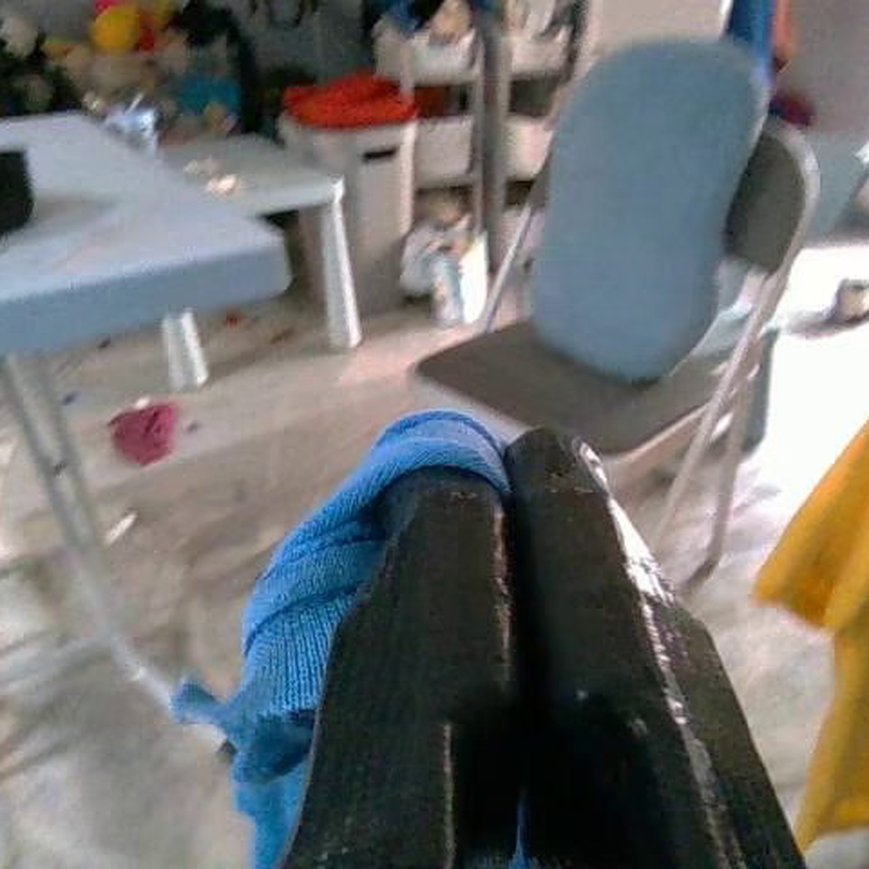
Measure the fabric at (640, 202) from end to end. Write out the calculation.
True size ≈ 41.5 cm
Endpoints: (600, 371), (680, 42)
Size in pixels = √((680 − 600)² + (371 − 42)²) = 339 px
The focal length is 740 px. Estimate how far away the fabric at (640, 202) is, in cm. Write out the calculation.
Distance = focal length × true size ÷ size in pixels = 740 × 41.5 ÷ 339 = 90.6 cm
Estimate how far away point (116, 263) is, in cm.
54.4
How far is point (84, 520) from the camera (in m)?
0.978
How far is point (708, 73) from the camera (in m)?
0.873
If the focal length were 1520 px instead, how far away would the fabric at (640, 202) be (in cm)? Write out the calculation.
Distance = focal length × true size ÷ size in pixels = 1520 × 41.5 ÷ 339 = 186.1 cm
